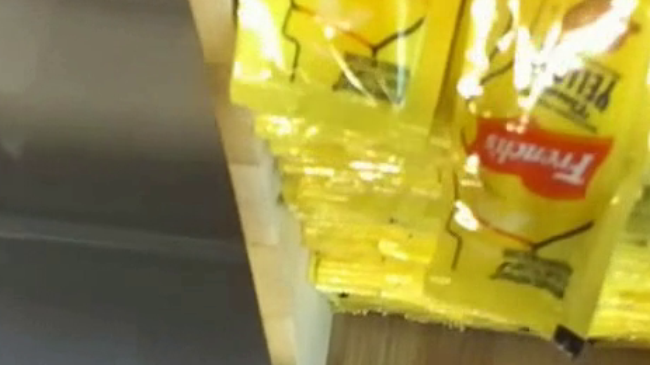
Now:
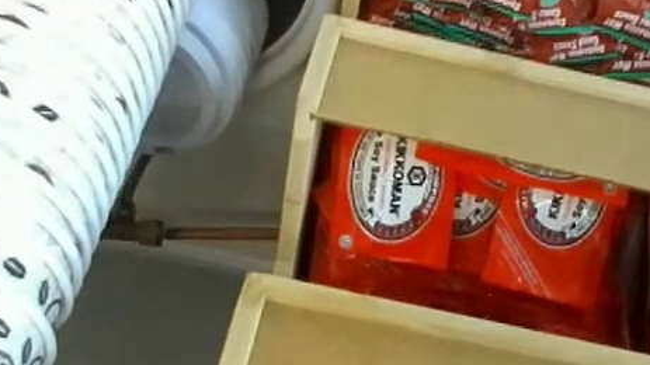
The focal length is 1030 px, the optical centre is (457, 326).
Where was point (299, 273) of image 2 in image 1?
out of view
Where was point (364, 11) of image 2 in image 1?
out of view
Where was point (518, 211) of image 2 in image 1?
out of view
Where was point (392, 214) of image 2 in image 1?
out of view
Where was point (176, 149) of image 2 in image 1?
out of view
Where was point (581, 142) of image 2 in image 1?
out of view
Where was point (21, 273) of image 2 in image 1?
out of view
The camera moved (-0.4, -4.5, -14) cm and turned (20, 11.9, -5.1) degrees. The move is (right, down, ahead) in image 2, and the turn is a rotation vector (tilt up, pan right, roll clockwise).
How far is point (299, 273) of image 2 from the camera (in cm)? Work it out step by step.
Match in image 1: out of view, so can't triangulate
Estimated depth ≈ 42.5 cm
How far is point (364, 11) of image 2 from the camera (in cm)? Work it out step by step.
Match in image 1: out of view, so can't triangulate
Estimated depth ≈ 47.5 cm
